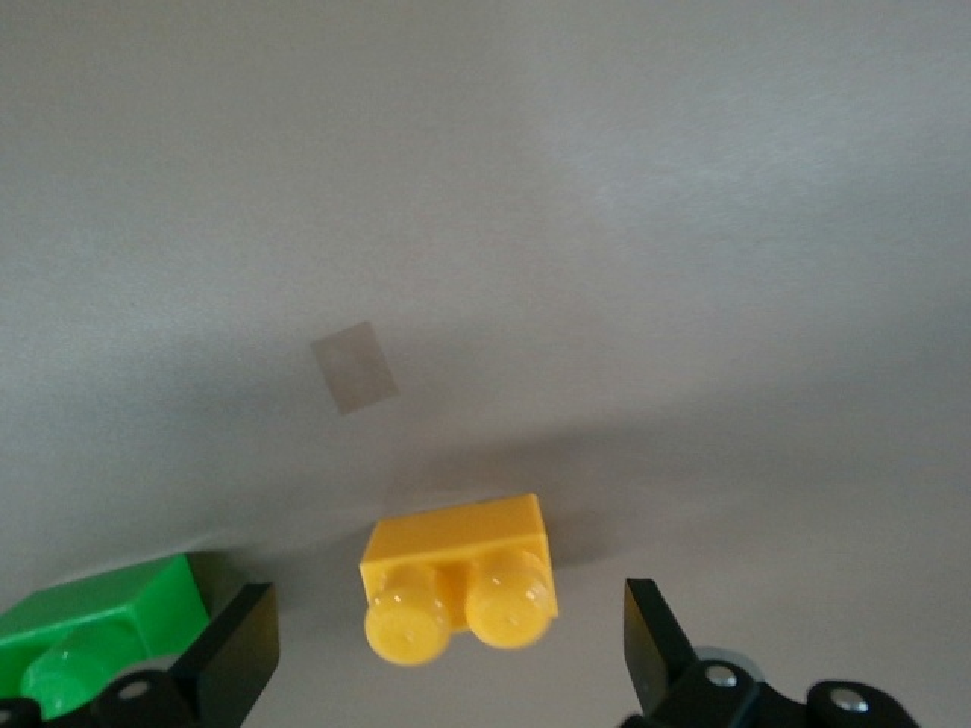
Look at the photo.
Does forward motion of 2.1 centimetres put the gripper's fingertips on the near side of the point level with the yellow block at (x=460, y=577)? Reply YES or NO. -> YES
If the robot picked up the yellow block at (x=460, y=577), would it need to carry it left or right to reach the green brick at (x=96, y=628)? -> left
Should the gripper go up or down in the frame to retreat from the green brick at (x=96, y=628)? -> up
